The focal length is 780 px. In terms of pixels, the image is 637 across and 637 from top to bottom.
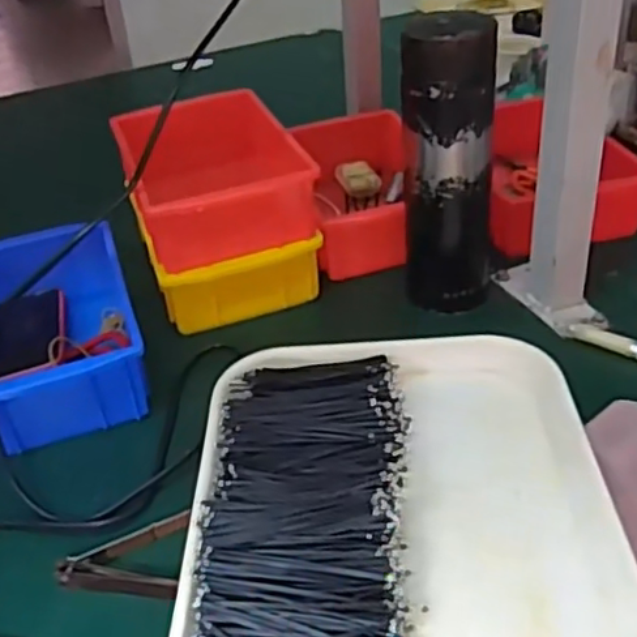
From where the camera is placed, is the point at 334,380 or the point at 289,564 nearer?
the point at 289,564

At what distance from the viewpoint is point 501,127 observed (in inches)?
30.70

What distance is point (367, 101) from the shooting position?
2.598 feet

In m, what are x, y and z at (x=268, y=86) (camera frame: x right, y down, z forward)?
(-0.081, -0.370, 1.216)

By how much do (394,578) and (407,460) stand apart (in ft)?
0.338

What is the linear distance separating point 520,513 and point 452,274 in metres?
0.209

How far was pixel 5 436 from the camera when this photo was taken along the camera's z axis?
49.7 centimetres

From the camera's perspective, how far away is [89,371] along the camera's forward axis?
50.3 centimetres

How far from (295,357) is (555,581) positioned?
0.225m

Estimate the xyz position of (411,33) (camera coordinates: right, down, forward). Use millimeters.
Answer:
(61, -187, 504)

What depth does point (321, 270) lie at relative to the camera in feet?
2.145

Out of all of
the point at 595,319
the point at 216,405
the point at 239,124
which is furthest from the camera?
the point at 239,124

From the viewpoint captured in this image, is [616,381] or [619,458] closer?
[619,458]

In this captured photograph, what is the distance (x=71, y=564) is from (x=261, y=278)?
0.257 metres

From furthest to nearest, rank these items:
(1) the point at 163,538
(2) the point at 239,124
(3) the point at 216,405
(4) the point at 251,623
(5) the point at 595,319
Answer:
(2) the point at 239,124 > (5) the point at 595,319 > (3) the point at 216,405 > (1) the point at 163,538 > (4) the point at 251,623

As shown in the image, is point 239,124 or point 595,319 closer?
point 595,319

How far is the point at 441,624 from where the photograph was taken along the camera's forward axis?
403 mm

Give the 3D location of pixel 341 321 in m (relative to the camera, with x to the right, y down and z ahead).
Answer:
(0.018, 0.001, 0.647)

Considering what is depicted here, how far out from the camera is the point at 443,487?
18.53 inches

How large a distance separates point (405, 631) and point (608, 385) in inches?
8.74

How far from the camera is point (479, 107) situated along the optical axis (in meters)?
0.522

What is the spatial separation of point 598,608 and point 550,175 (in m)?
0.286

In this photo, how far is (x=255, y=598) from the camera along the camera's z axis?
40.4 cm
